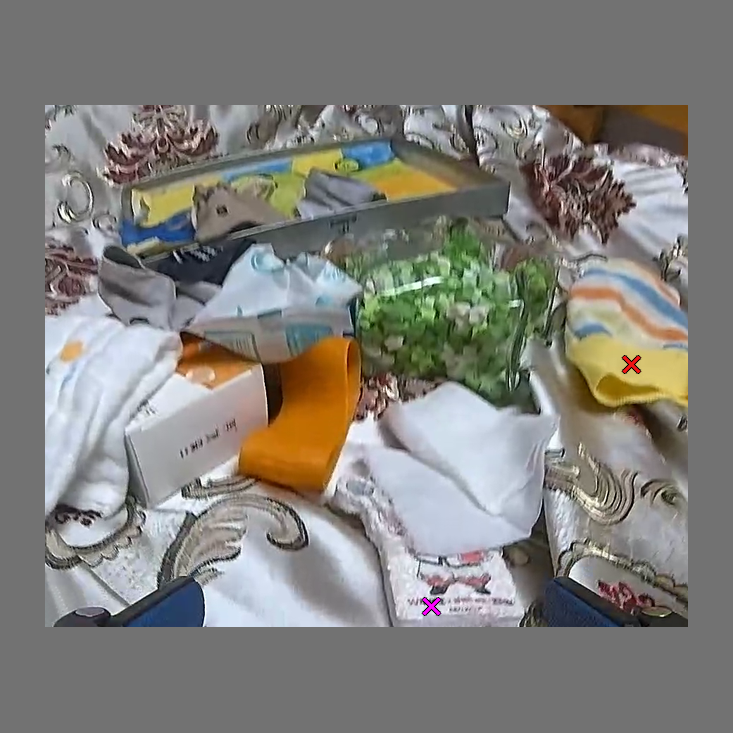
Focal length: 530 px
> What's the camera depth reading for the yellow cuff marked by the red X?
Roughly 29.1 centimetres from the viewpoint.
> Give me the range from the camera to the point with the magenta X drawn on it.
Estimated at 17.7 centimetres.
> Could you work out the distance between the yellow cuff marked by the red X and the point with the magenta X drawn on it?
Somewhere around 20.0 centimetres.
